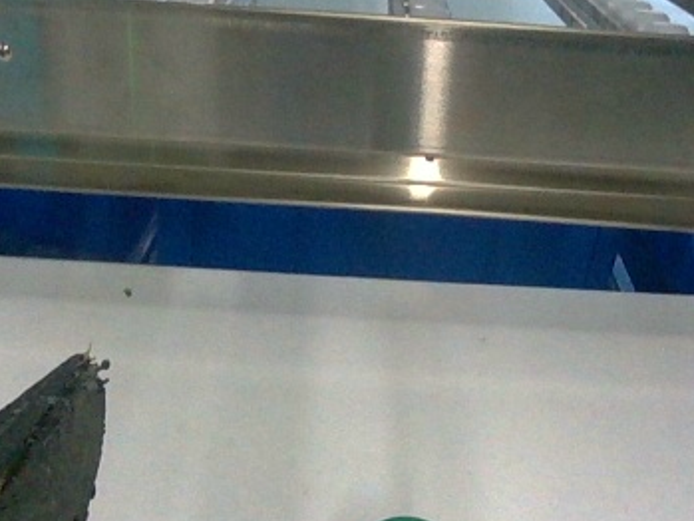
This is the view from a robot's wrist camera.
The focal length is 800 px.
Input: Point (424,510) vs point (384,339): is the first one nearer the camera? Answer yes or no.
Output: yes
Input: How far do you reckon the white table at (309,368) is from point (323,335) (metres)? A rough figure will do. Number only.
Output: 0.03
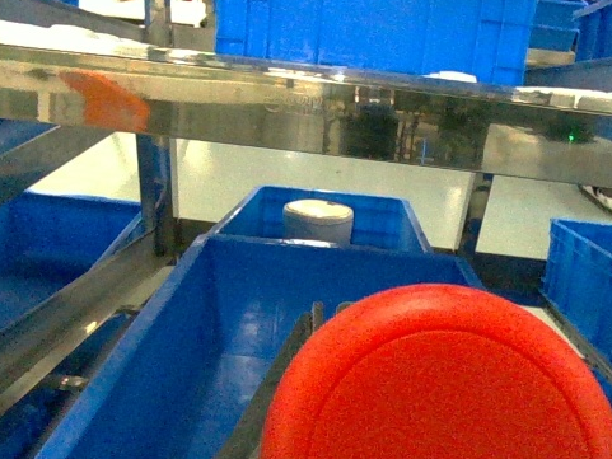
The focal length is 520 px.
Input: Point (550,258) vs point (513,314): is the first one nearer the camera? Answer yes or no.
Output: no
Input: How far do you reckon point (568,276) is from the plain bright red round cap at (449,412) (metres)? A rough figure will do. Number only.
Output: 1.03
